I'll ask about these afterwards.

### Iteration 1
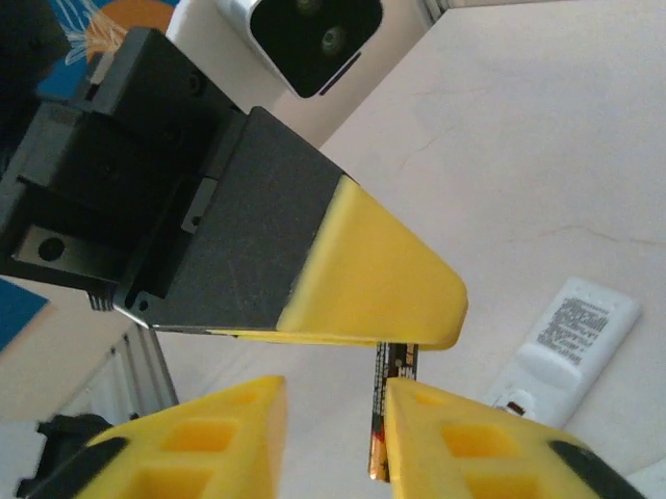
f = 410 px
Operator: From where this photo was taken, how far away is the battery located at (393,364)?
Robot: 9.7 cm.
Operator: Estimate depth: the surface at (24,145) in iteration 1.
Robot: 9.5 cm.

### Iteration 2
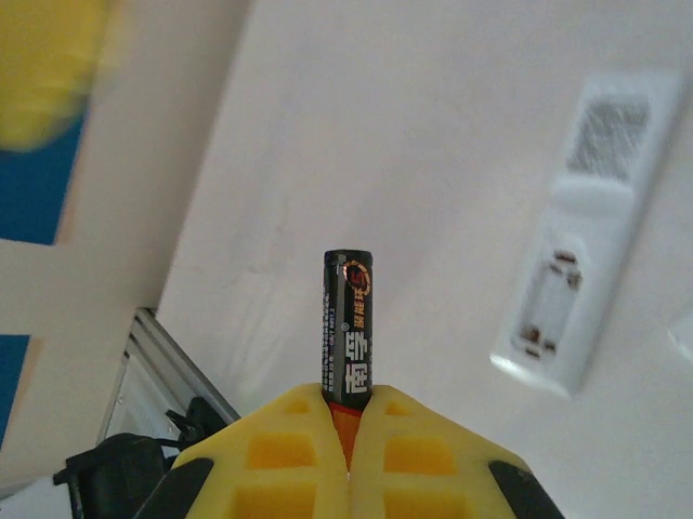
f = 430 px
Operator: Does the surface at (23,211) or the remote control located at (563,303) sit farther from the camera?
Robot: The surface at (23,211).
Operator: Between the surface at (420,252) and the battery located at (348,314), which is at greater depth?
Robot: The surface at (420,252).

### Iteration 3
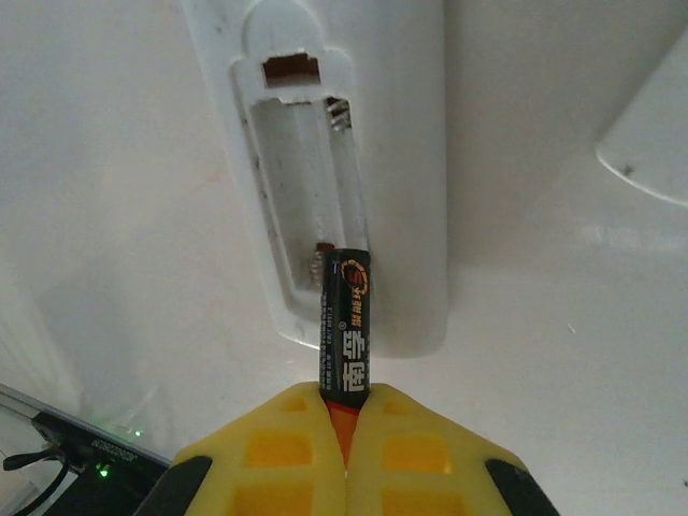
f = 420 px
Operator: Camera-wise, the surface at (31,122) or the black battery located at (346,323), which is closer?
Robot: The black battery located at (346,323).
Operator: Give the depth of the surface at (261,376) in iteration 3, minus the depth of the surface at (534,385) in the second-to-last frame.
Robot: -7.8 cm.
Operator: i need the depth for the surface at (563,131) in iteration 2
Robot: 26.3 cm.
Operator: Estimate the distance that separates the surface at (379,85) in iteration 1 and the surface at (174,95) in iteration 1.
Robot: 61.7 cm.
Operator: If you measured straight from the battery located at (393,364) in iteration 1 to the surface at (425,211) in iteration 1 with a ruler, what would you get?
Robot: 37.1 cm.
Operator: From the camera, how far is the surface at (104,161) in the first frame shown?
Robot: 9.4 cm.
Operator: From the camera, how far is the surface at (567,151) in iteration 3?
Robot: 8.1 cm.
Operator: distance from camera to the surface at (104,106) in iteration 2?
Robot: 51.6 cm.
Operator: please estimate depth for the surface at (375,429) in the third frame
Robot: 7.1 cm.
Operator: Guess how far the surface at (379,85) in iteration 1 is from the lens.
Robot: 66.1 cm.
